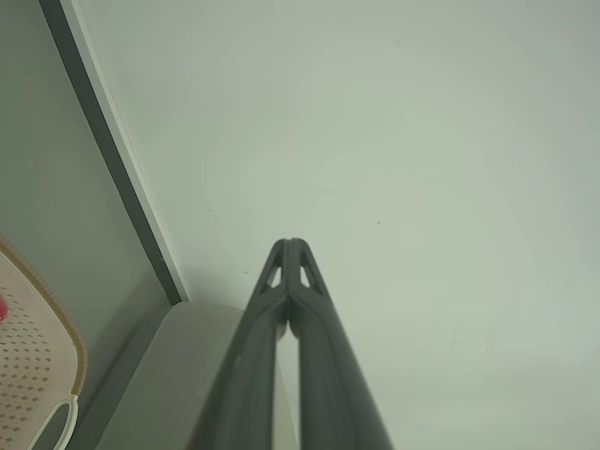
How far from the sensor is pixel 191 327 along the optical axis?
0.683 meters

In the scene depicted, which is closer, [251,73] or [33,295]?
[33,295]

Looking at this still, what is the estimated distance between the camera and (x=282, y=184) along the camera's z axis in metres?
0.656

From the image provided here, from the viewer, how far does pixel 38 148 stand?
0.489 meters

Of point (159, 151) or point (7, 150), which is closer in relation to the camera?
point (7, 150)

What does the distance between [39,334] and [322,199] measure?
0.543 m

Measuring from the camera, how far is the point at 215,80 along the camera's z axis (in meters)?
0.556

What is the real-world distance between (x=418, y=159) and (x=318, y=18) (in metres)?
0.318

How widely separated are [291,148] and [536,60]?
1.486 ft

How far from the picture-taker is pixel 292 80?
555 mm

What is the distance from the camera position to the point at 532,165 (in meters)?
0.614

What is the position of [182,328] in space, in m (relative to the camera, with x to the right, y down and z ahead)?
(-0.274, 0.244, 0.679)

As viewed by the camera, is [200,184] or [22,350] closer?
[22,350]

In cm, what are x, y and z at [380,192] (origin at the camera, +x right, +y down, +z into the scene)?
(17.5, -7.0, 65.9)

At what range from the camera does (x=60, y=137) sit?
0.535 metres

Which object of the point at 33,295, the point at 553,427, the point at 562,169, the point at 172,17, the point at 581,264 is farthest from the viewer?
the point at 553,427

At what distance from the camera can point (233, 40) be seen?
52.5cm

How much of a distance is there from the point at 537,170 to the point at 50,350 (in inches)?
35.93

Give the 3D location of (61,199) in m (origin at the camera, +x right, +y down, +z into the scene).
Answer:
(-0.445, -0.049, 0.531)

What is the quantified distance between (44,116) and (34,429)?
0.499 metres

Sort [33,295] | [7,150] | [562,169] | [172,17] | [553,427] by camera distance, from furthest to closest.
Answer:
[553,427] → [562,169] → [172,17] → [7,150] → [33,295]

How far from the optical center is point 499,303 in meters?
0.795

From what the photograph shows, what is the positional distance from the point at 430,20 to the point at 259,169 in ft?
1.300
